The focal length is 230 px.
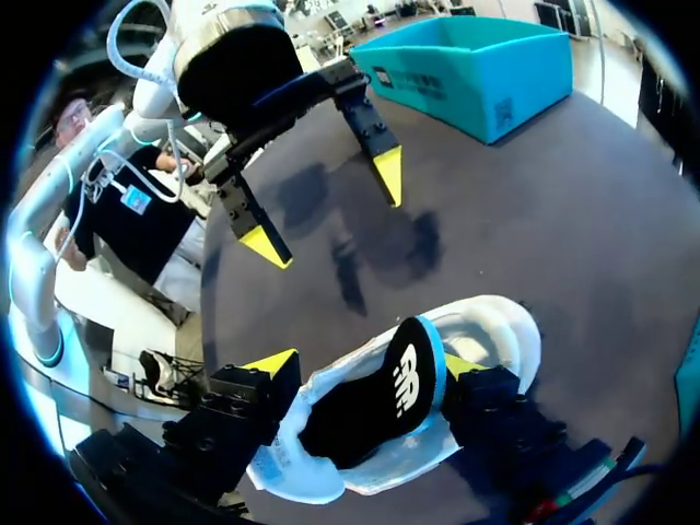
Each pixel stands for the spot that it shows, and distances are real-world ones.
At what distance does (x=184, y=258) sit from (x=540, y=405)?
112.2cm

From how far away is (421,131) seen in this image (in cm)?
32.4

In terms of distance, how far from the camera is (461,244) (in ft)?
0.746

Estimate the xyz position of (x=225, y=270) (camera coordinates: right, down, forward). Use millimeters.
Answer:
(-307, 3, 442)

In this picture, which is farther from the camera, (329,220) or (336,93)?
(329,220)

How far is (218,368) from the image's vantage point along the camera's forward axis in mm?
339

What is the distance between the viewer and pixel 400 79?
0.982 feet

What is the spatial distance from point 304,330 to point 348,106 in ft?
0.818

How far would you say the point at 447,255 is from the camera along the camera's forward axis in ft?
0.755

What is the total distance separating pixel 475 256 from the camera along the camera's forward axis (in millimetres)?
216

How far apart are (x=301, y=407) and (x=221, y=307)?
0.365 m

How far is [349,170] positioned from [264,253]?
27.0 centimetres

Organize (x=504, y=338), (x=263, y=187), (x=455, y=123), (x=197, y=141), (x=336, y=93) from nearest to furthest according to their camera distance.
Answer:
(x=504, y=338), (x=336, y=93), (x=455, y=123), (x=263, y=187), (x=197, y=141)

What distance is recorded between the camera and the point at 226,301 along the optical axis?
0.395m

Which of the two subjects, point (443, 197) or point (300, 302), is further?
point (300, 302)

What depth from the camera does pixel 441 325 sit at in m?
0.128

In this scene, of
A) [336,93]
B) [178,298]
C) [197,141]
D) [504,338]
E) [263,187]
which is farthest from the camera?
[197,141]

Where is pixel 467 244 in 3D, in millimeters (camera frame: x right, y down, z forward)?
(107, -26, 224)

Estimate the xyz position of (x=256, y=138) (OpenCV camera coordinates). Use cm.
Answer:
(-7.8, -9.3, 13.2)

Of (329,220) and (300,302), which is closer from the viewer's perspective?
(300,302)

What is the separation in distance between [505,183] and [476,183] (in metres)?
0.038

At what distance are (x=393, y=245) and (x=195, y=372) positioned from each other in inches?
97.19

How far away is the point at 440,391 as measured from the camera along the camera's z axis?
75 millimetres
